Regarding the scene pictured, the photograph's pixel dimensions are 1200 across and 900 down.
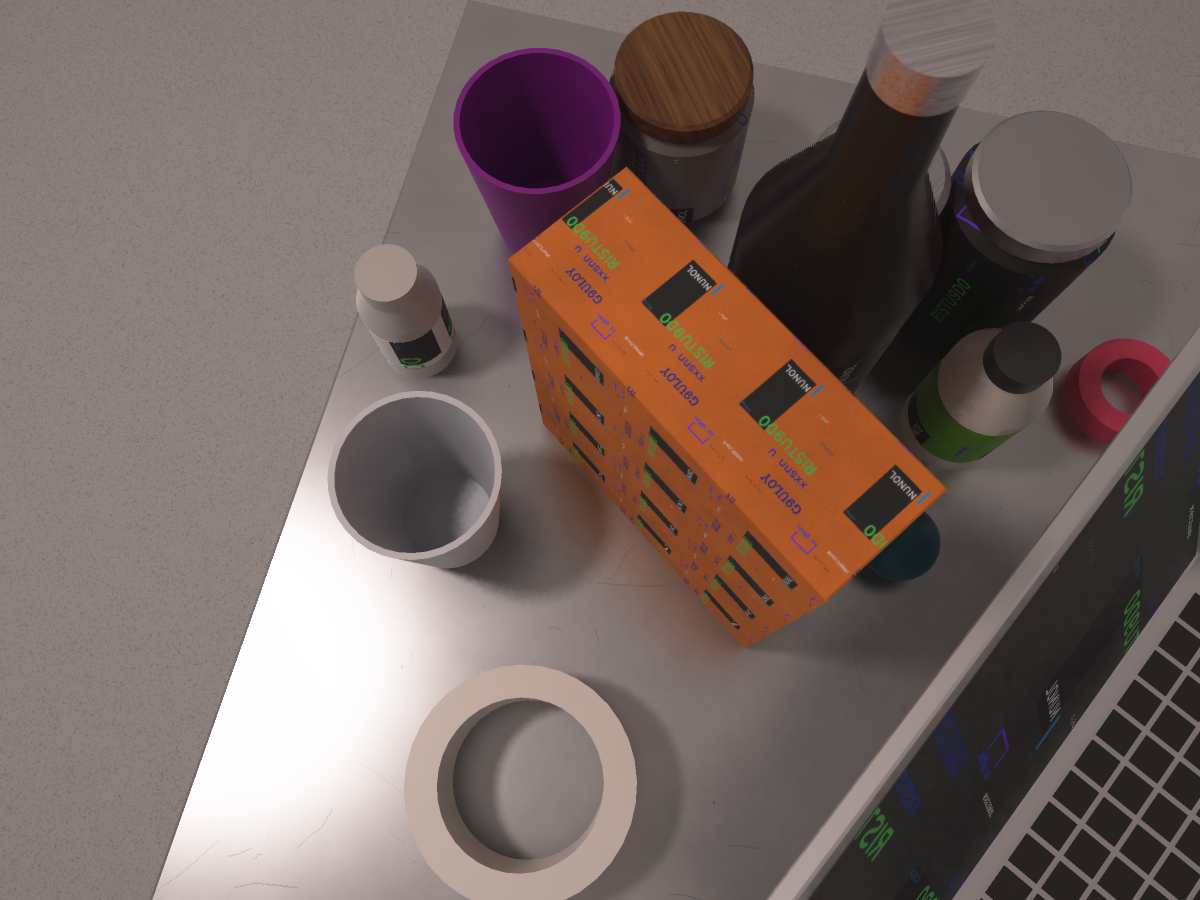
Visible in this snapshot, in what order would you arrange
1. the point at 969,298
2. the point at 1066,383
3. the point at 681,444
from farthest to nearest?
the point at 1066,383
the point at 969,298
the point at 681,444

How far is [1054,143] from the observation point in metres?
0.445

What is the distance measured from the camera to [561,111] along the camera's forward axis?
0.528 m

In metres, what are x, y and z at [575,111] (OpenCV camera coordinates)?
(-0.013, -0.178, 0.523)

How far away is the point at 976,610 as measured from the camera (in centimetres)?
51.8

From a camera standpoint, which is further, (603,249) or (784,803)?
(784,803)

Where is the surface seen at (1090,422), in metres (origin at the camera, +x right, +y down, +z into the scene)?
(0.263, -0.015, 0.533)

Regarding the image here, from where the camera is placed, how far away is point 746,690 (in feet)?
1.667

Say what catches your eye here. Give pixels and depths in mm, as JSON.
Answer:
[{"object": "bottle", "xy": [981, 394], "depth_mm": 458}, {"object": "box", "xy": [706, 413], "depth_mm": 337}]

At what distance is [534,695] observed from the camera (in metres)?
0.462

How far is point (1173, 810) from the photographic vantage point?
1.571 feet

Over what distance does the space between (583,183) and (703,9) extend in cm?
122.4

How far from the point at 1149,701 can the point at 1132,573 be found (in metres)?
0.100

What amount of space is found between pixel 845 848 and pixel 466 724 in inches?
7.97

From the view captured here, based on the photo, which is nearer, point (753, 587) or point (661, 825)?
point (753, 587)

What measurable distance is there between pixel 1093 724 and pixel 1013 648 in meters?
0.170

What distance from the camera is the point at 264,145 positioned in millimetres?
1492

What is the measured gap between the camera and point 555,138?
0.549m
